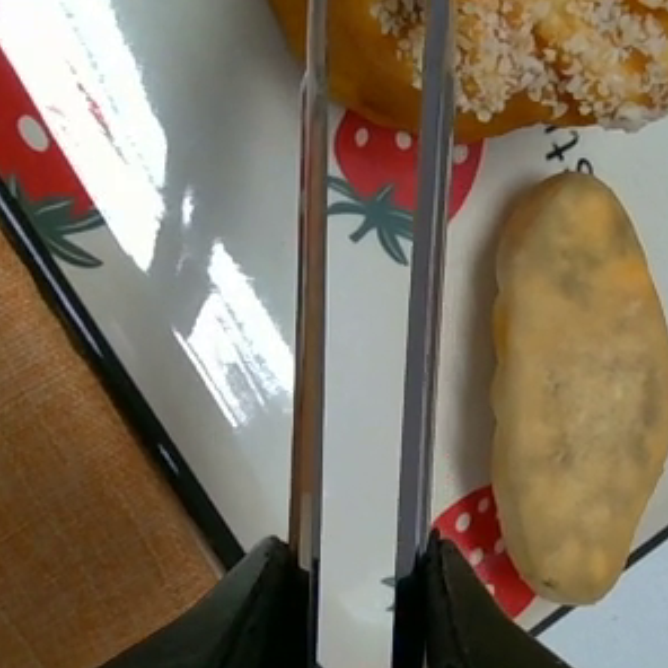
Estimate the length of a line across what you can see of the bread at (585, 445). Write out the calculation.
True size ≈ 12.9 cm
Edge pixels: (585, 174), (585, 603)
Size in pixels = 603 - 174 = 429 px
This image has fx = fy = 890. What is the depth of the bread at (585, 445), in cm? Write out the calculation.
Depth = focal length × true size / size in pixels = 890 × 12.9 / 429 = 26.8 cm
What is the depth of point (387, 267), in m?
0.27
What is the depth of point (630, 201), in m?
0.30
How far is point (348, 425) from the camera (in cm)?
27.7
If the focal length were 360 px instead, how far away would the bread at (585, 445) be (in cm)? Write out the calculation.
Depth = focal length × true size / size in pixels = 360 × 12.9 / 429 = 10.8 cm
